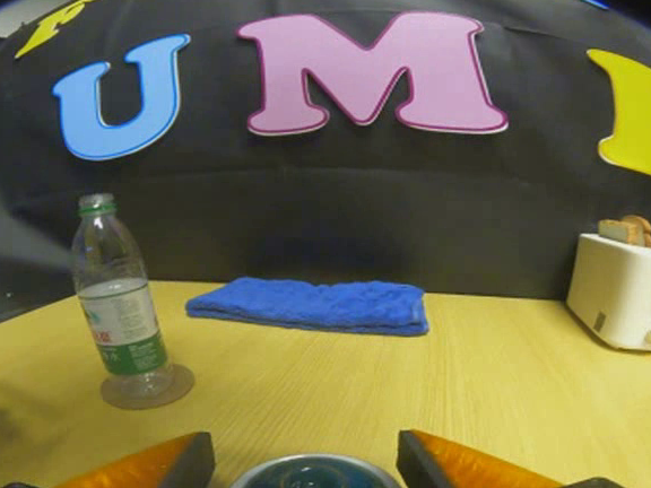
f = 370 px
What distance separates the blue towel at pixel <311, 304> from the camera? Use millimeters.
around 517 mm
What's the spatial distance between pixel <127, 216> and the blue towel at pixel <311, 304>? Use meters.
around 0.450 m
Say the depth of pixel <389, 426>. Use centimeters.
around 24.1 cm
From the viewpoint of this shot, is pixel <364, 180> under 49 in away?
yes
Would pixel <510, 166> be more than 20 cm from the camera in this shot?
yes
